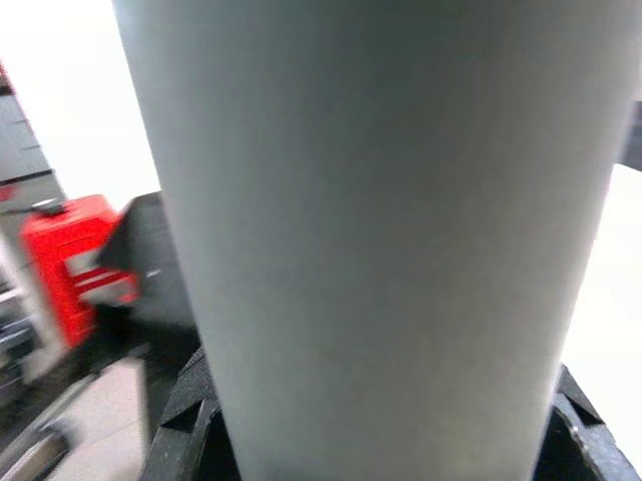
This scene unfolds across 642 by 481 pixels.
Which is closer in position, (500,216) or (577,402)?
(500,216)

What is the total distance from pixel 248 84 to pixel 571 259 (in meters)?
0.044

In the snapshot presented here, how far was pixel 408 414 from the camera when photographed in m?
0.056

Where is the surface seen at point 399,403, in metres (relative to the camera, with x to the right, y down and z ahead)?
(0.011, 0.023, 0.055)

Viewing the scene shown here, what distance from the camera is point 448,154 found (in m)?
0.042

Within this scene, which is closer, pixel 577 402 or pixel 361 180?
pixel 361 180

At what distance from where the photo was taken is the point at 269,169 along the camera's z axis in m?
0.046

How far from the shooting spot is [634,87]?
4.6cm

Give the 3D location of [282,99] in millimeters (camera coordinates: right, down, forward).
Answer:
(-4, -14, 42)

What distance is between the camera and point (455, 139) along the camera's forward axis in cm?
4.2

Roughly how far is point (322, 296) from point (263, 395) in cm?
2.1

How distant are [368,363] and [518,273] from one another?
21mm

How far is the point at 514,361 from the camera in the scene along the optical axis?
0.055m

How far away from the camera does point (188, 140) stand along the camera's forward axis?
5.0 cm

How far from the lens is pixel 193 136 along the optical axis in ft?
0.161

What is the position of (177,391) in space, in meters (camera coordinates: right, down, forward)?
(-0.024, 0.026, 0.069)

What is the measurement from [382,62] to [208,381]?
0.189 ft

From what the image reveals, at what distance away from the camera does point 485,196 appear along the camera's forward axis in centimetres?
4.4

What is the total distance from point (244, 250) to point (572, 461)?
0.059m
